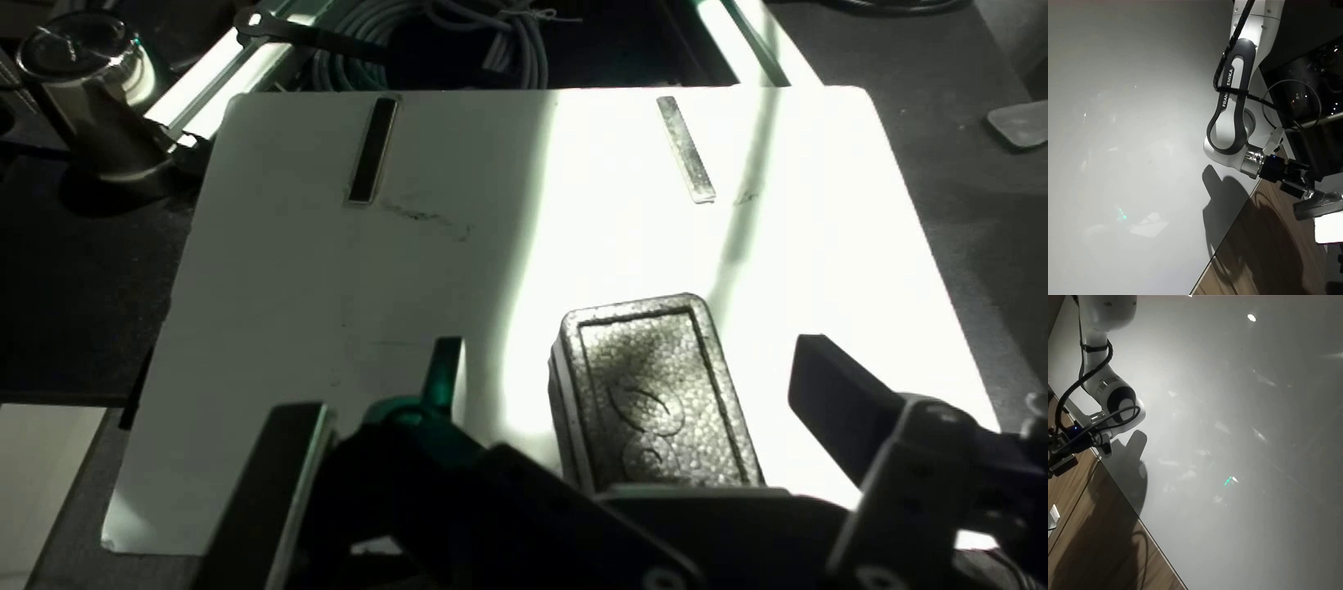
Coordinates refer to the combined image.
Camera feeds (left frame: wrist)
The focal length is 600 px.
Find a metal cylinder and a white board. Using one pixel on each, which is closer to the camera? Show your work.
Metal cylinder: at (98, 98), depth ≈ 28.0 cm
White board: at (286, 270), depth ≈ 23.9 cm
Compare the depths: 23.9 < 28.0
Answer: white board
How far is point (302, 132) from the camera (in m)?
0.275
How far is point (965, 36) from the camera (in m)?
0.416
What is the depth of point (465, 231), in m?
0.247
